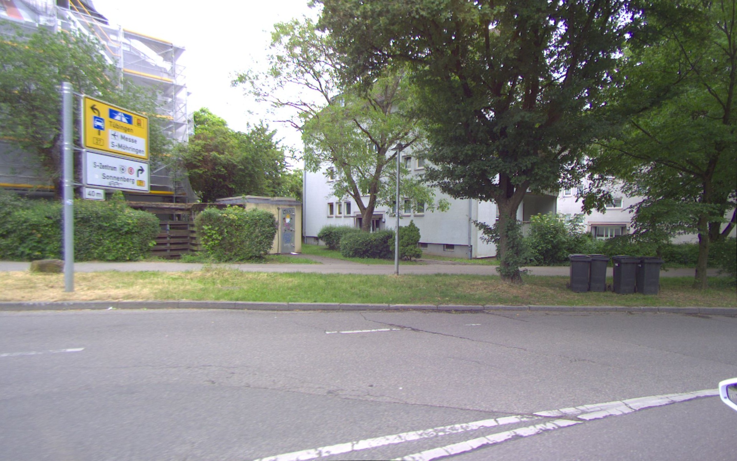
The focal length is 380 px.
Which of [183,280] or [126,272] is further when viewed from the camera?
[126,272]

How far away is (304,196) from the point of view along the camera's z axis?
33292mm

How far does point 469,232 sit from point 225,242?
12.6 meters

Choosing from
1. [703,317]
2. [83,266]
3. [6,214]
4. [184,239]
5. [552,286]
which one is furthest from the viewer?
[184,239]

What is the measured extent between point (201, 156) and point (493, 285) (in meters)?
17.3

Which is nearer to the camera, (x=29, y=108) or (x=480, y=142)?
(x=480, y=142)

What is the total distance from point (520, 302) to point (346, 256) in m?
9.85

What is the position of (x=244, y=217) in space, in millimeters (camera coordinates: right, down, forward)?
(-4870, -581, 14532)

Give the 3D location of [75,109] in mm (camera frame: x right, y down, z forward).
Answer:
(-5562, -2240, 7116)

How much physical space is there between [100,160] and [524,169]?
9182 mm

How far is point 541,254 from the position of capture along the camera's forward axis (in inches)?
734

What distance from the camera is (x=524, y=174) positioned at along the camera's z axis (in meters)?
8.41

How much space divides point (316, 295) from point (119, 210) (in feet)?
32.4

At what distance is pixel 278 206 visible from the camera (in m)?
19.1

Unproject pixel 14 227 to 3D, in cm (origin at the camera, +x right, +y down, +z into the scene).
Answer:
(-1185, -19, 1257)

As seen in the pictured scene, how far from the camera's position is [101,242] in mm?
13319

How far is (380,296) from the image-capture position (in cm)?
803

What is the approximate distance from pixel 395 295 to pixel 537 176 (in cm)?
443

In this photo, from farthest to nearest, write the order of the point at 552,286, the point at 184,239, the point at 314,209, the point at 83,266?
the point at 314,209 > the point at 184,239 > the point at 83,266 > the point at 552,286

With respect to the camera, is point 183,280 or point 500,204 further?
point 500,204

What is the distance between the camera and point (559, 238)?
62.7ft

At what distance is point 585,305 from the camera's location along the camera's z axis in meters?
8.18

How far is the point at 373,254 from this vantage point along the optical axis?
17785mm
